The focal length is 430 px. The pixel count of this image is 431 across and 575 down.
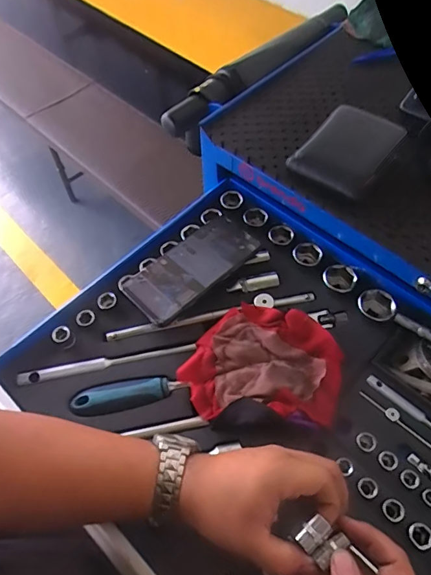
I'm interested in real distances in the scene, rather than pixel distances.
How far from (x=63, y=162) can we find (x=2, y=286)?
1.696 feet

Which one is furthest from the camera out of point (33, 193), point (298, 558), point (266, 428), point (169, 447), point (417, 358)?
point (33, 193)

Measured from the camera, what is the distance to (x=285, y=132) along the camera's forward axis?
549 mm

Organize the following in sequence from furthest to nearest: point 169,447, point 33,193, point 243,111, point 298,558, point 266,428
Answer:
point 33,193, point 243,111, point 266,428, point 169,447, point 298,558

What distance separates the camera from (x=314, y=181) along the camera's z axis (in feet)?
1.637

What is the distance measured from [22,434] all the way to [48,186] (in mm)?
1600

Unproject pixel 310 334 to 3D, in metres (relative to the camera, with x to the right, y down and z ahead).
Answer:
(0.105, 0.052, 0.476)

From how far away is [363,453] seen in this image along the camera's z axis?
1.360 feet

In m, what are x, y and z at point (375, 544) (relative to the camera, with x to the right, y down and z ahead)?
(0.115, 0.185, 0.312)

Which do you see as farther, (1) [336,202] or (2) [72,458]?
(1) [336,202]

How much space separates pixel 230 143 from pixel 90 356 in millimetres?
307

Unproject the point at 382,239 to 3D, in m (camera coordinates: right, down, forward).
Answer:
(0.180, -0.052, 0.466)

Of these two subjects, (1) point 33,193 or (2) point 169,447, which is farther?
(1) point 33,193

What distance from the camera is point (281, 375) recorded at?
1.483 feet

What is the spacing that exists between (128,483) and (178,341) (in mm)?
181

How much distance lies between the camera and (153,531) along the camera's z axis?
0.387 metres

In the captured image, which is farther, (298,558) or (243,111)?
(243,111)

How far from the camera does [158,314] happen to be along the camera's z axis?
0.476 metres

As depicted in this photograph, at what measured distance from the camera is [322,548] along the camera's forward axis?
1.041 feet

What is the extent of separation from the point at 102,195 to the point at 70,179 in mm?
134

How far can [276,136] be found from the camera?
0.544m

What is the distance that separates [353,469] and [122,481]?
21.1 cm

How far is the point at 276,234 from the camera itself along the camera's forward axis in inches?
22.10
